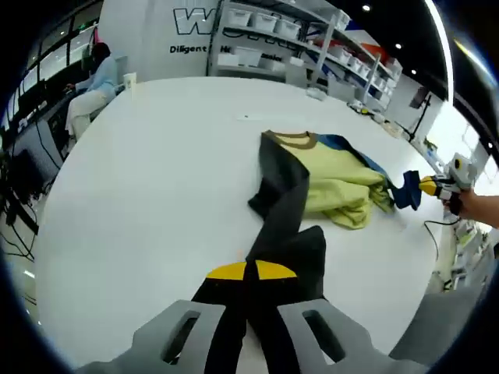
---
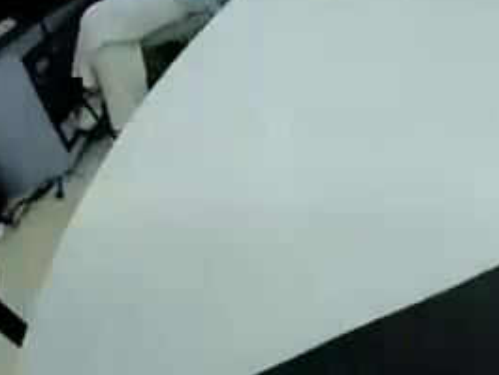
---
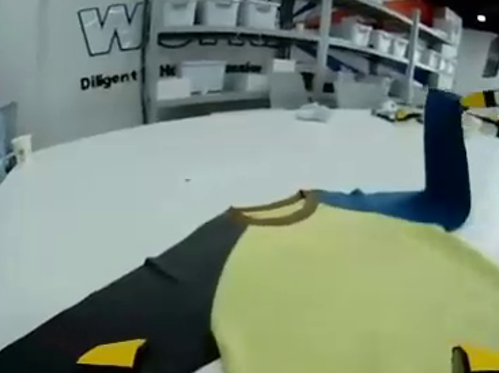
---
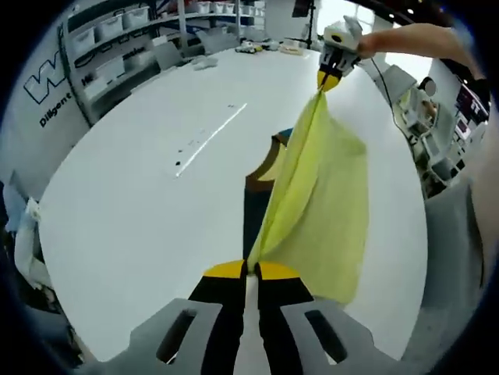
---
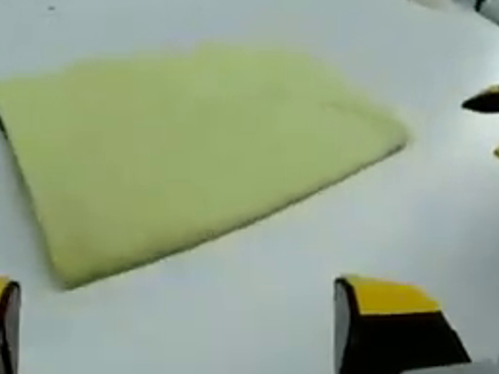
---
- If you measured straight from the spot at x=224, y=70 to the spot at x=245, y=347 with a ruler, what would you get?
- The real-world distance between the spot at x=224, y=70 and the spot at x=245, y=347 is approximately 309 millimetres.
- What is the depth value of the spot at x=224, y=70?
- The depth of the spot at x=224, y=70 is 433 millimetres.
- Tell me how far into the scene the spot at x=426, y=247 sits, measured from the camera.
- The spot at x=426, y=247 appears at a camera distance of 312 millimetres.
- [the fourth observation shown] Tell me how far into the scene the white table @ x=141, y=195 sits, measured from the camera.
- The distance between the camera and the white table @ x=141, y=195 comes out to 254 millimetres.
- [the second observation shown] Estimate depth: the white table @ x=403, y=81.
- Seen from the camera, the white table @ x=403, y=81 lies at a depth of 278 millimetres.
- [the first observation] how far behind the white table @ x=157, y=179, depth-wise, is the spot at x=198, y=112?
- Compared with the white table @ x=157, y=179, the spot at x=198, y=112 is farther from the lens by 173 millimetres.
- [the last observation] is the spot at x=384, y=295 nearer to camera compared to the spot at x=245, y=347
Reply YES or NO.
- YES
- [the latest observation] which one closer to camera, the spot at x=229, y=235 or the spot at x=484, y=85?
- Weighing the spot at x=229, y=235 against the spot at x=484, y=85 for camera distance, the nearer is the spot at x=229, y=235.
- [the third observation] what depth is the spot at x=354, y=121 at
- The picture puts the spot at x=354, y=121 at a depth of 1105 millimetres.
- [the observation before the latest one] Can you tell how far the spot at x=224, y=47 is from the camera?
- The estimated depth of the spot at x=224, y=47 from the camera is 1043 millimetres.
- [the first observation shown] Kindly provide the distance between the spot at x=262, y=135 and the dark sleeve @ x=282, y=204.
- A string stretched from the spot at x=262, y=135 to the dark sleeve @ x=282, y=204 would measure 219 millimetres.
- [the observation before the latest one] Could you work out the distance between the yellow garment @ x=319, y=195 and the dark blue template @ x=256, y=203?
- The segment joining the yellow garment @ x=319, y=195 and the dark blue template @ x=256, y=203 has a length of 105 millimetres.
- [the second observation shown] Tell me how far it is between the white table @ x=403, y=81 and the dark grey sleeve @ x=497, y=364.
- The real-world distance between the white table @ x=403, y=81 and the dark grey sleeve @ x=497, y=364 is approximately 221 millimetres.
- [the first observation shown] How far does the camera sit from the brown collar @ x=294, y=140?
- The depth of the brown collar @ x=294, y=140 is 369 millimetres.
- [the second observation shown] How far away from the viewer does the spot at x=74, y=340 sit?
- The depth of the spot at x=74, y=340 is 184 millimetres.
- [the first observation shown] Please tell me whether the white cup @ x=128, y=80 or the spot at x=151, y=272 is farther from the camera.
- Measured from the camera, the farther of the white cup @ x=128, y=80 and the spot at x=151, y=272 is the white cup @ x=128, y=80.
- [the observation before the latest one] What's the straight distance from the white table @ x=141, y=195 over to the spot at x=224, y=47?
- The 3D distance between the white table @ x=141, y=195 and the spot at x=224, y=47 comes to 1459 millimetres.
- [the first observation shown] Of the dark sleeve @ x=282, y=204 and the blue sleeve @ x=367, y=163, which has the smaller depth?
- Out of the dark sleeve @ x=282, y=204 and the blue sleeve @ x=367, y=163, closest to the camera is the dark sleeve.
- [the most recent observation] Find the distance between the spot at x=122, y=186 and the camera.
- The range from the camera to the spot at x=122, y=186 is 267 millimetres.
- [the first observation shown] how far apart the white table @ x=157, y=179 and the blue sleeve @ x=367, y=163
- The distance of the white table @ x=157, y=179 from the blue sleeve @ x=367, y=163 is about 420 millimetres.
